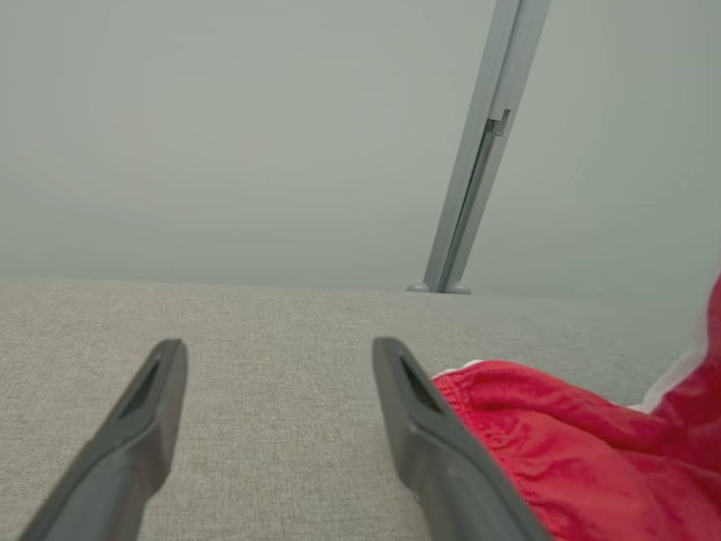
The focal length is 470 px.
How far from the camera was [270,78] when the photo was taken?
630 mm

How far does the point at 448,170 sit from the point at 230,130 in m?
0.319

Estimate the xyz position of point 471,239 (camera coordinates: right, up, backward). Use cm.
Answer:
(17.3, 4.7, -78.2)

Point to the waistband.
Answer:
(459, 395)

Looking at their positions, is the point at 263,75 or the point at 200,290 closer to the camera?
the point at 200,290

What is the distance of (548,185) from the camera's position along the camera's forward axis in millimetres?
775

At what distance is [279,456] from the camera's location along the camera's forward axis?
0.217 meters

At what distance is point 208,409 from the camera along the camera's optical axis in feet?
0.793

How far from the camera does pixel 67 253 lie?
0.655 meters

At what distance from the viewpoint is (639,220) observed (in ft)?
2.714

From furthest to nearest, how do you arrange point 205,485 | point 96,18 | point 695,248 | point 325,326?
point 695,248 → point 96,18 → point 325,326 → point 205,485

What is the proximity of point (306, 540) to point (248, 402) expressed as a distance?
0.090 meters

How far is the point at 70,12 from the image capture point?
549mm

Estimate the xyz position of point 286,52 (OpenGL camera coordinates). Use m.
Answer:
(-0.098, 0.281, -0.624)

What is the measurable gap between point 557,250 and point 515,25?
34.5 cm

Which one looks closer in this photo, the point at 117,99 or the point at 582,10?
the point at 117,99

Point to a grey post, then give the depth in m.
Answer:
(487,127), 0.726 m

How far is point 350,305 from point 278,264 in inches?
14.57

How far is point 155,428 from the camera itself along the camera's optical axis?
0.076 meters
